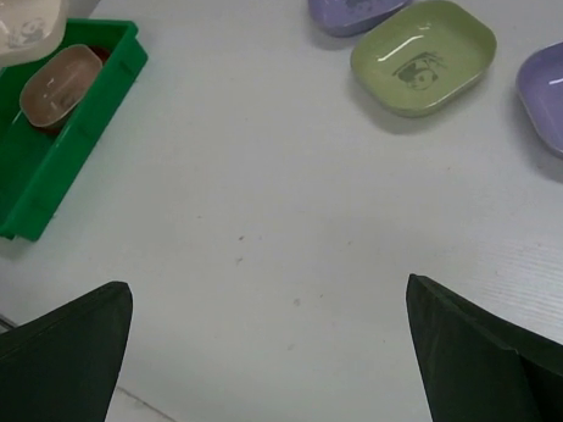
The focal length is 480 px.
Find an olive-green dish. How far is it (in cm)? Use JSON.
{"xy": [433, 49], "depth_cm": 57.1}
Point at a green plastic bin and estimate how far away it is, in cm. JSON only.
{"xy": [3, 175], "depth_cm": 76.8}
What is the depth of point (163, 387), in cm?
51.0
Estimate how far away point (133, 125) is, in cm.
71.0
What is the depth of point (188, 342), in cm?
52.4
